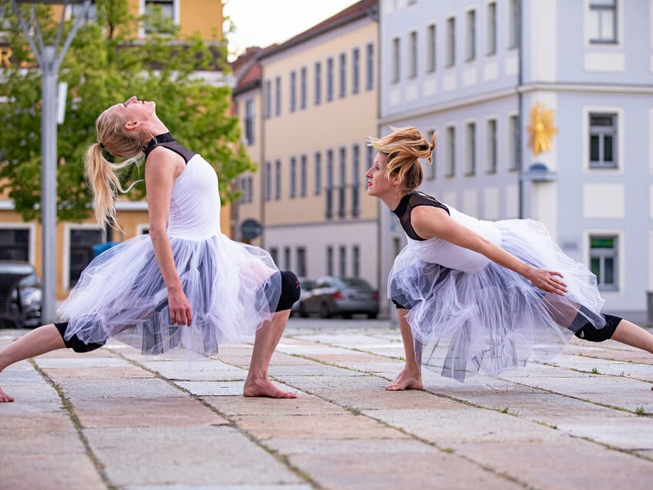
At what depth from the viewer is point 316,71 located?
201 feet

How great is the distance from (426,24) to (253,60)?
75.9 ft

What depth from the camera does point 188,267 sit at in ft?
26.5

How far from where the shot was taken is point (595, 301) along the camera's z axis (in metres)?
8.64

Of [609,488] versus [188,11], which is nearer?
[609,488]

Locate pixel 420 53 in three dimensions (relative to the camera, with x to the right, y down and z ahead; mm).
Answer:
(3271, -6637, 49618)

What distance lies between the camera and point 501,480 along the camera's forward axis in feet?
17.2

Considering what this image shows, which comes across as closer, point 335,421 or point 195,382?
point 335,421

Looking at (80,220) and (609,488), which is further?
(80,220)

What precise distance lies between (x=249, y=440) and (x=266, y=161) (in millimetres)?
62234

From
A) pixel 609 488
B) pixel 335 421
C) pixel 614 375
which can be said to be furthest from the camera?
pixel 614 375

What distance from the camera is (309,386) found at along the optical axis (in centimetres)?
904

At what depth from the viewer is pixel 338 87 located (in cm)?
5853

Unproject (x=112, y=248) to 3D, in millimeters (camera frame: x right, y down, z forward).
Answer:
(-1270, 21, 8487)

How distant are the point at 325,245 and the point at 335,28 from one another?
29.4 ft

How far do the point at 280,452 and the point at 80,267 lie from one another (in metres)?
42.3

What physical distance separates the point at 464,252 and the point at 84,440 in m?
3.02

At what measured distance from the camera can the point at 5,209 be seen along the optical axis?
47.4 m

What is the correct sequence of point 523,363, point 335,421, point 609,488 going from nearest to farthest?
point 609,488 → point 335,421 → point 523,363

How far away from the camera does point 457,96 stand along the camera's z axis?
46.6 m

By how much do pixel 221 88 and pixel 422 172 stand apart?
26.2m

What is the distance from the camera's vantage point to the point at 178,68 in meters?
33.9

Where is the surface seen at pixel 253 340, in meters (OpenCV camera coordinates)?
(-0.42, 0.55, 8.18)
